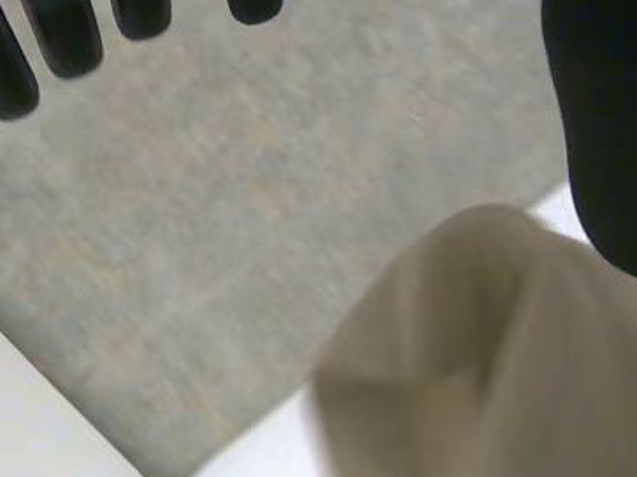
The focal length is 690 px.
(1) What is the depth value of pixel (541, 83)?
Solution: about 57.0 cm
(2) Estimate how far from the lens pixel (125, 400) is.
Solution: about 61.9 cm
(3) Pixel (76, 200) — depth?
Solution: about 57.2 cm
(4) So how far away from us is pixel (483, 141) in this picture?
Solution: about 57.8 cm
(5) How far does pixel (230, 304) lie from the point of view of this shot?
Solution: about 60.1 cm
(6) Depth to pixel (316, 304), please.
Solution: about 60.4 cm
